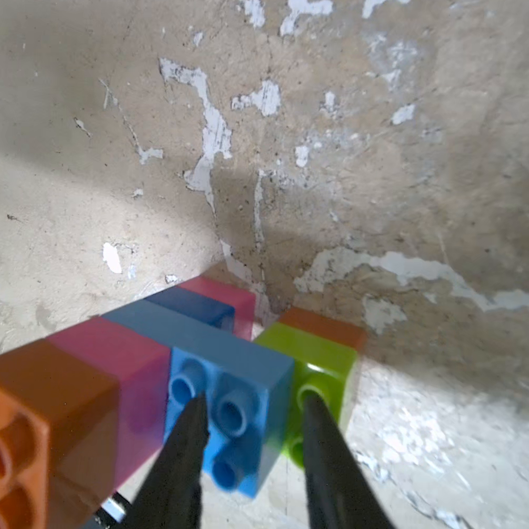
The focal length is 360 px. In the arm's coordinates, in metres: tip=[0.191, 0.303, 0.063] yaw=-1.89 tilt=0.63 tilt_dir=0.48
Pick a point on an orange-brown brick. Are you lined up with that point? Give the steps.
Orange-brown brick: at (37, 408)
Where the gripper would land, going straight down: (252, 417)
Offset right in the picture ~ -0.032 m
Offset up in the picture ~ 0.013 m
Picture right, in the arm's axes = (cos(yaw), sin(yaw)) = (cos(-1.89), sin(-1.89)) = (-0.314, -0.949)
Picture up, in the arm's axes = (-sin(yaw), cos(yaw)) = (0.949, -0.314)
Move = offset right * picture right + offset up * picture up = -0.032 * (-0.314, -0.949) + 0.013 * (0.949, -0.314) = (0.022, 0.026) m
New position = tip + move = (0.191, 0.303) + (0.022, 0.026) = (0.213, 0.329) m
Distance to move = sqrt(0.022**2 + 0.026**2) = 0.034 m
Lined up (within 0.02 m)? 0.034 >= 0.02, so no
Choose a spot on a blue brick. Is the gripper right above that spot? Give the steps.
Blue brick: at (222, 366)
Where the gripper would land, going straight down: (252, 417)
Offset right in the picture ~ -0.009 m
Offset up in the picture ~ 0.011 m
Picture right, in the arm's axes = (cos(yaw), sin(yaw)) = (cos(-1.89), sin(-1.89)) = (-0.314, -0.949)
Picture up, in the arm's axes = (-sin(yaw), cos(yaw)) = (0.949, -0.314)
Move = offset right * picture right + offset up * picture up = -0.009 * (-0.314, -0.949) + 0.011 * (0.949, -0.314) = (0.013, 0.005) m
New position = tip + move = (0.191, 0.303) + (0.013, 0.005) = (0.204, 0.308) m
Distance to move = sqrt(0.013**2 + 0.005**2) = 0.014 m
Lined up (within 0.02 m)? 0.014 < 0.02, so yes
